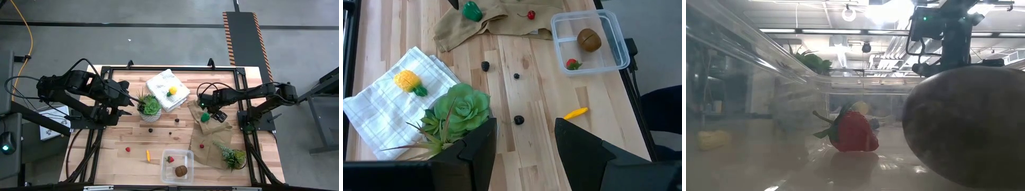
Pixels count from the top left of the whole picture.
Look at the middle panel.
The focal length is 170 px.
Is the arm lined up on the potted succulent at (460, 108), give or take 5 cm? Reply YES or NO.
NO
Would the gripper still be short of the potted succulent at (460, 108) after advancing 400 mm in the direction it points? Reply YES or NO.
NO
